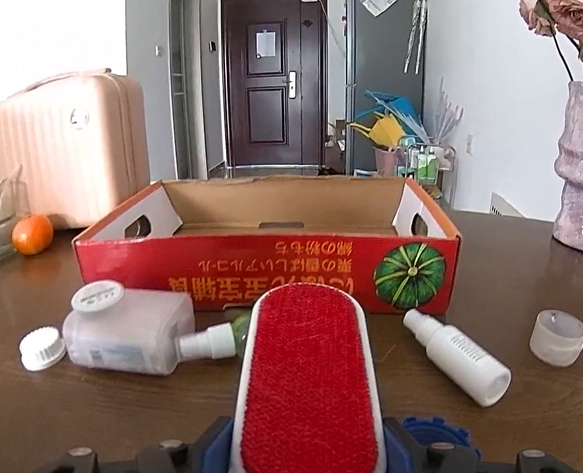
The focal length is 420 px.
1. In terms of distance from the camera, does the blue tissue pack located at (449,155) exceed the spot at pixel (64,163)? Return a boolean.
This image doesn't seem to have a blue tissue pack in it.
2. Is a brush visible? Return a boolean.
True
3. Who is nearer to the camera, the spot at pixel (103,319) or the box located at (267,271)?
The spot at pixel (103,319)
4. How do the spot at pixel (420,191) and the spot at pixel (369,191) compare, which is closer to the camera?
The spot at pixel (420,191)
5. What's the distance from my viewpoint to the spot at pixel (465,317)? (Unit: cm)
Approximately 33.5 centimeters
